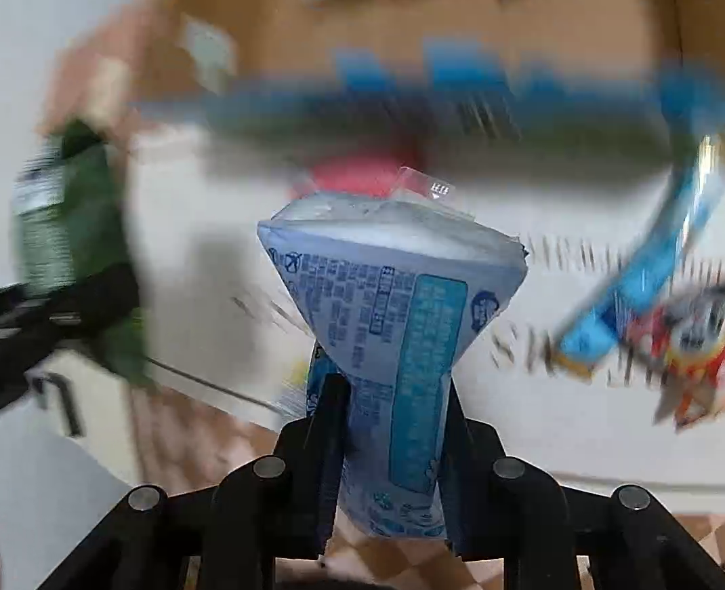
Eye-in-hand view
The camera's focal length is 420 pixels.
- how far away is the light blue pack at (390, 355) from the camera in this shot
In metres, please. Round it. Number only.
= 0.09
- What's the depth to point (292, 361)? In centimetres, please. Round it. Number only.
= 30
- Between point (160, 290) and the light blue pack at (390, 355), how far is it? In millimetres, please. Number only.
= 331
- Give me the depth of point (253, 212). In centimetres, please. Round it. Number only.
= 30
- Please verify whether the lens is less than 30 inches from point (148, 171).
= Yes.
